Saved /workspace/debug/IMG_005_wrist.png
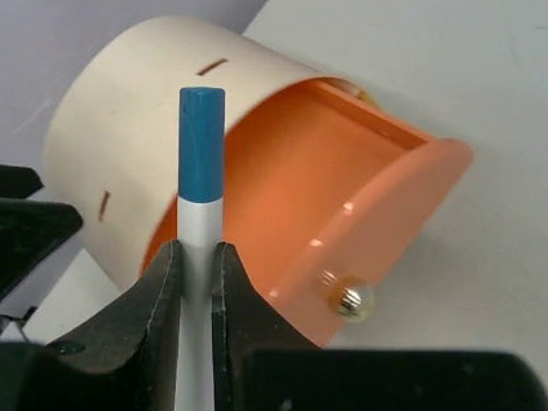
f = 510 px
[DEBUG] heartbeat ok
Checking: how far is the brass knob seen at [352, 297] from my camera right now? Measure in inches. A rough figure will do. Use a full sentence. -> The brass knob seen at [352, 297] has a depth from the camera of 10 inches.
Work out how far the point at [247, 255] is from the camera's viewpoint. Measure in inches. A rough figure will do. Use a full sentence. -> The point at [247, 255] appears at a camera distance of 13 inches.
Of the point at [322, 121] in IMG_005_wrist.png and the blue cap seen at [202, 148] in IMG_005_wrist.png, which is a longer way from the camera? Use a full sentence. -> Between the point at [322, 121] in IMG_005_wrist.png and the blue cap seen at [202, 148] in IMG_005_wrist.png, the object deeper in the scene is the point at [322, 121] in IMG_005_wrist.png.
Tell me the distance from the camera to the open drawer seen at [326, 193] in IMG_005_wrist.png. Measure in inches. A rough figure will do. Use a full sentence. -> Relative to the camera, the open drawer seen at [326, 193] in IMG_005_wrist.png sits at a depth of 13 inches.
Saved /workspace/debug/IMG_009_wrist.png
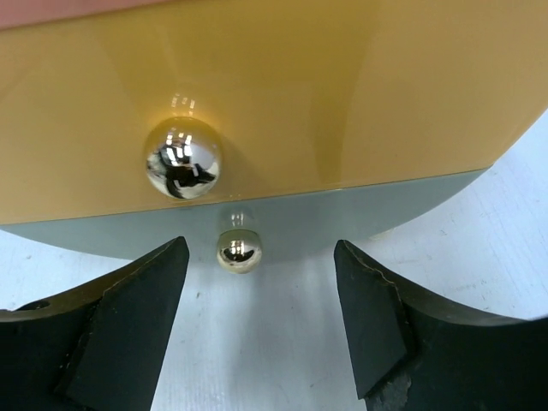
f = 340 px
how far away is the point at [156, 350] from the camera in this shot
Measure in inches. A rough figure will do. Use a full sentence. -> Relative to the camera, the point at [156, 350] sits at a depth of 5 inches.
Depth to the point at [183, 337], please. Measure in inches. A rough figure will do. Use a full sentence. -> The estimated depth of the point at [183, 337] from the camera is 8 inches.
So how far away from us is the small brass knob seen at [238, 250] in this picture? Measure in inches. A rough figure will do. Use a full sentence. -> The camera sees the small brass knob seen at [238, 250] at a depth of 6 inches.
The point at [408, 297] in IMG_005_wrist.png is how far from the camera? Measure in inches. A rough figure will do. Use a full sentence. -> The z-distance from the camera to the point at [408, 297] in IMG_005_wrist.png is 18 inches.
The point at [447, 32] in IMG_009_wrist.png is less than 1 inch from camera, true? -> no
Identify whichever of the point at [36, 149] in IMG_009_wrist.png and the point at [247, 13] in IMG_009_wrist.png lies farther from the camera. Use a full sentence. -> As for the point at [36, 149] in IMG_009_wrist.png and the point at [247, 13] in IMG_009_wrist.png, the farther away is the point at [36, 149] in IMG_009_wrist.png.
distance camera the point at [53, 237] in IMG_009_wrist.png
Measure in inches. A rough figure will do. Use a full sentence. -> The point at [53, 237] in IMG_009_wrist.png sits 6 inches from the camera.
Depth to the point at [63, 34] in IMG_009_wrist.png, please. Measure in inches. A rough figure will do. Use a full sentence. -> Along the camera's viewing axis, the point at [63, 34] in IMG_009_wrist.png is 3 inches out.
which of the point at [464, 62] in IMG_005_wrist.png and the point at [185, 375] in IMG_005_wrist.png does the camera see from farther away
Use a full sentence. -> Between the point at [464, 62] in IMG_005_wrist.png and the point at [185, 375] in IMG_005_wrist.png, the object deeper in the scene is the point at [464, 62] in IMG_005_wrist.png.
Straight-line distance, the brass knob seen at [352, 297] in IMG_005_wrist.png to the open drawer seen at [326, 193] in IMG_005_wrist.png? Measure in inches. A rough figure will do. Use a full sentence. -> The estimated distance from the open drawer seen at [326, 193] in IMG_005_wrist.png to the brass knob seen at [352, 297] in IMG_005_wrist.png is 3 inches.
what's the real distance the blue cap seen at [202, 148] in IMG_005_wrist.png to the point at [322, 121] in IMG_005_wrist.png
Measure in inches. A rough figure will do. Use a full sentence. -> The point at [322, 121] in IMG_005_wrist.png lies at a distance from the blue cap seen at [202, 148] in IMG_005_wrist.png of about 8 inches.
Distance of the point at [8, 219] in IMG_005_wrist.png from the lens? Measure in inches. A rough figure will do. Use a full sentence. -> The point at [8, 219] in IMG_005_wrist.png sits 8 inches from the camera.
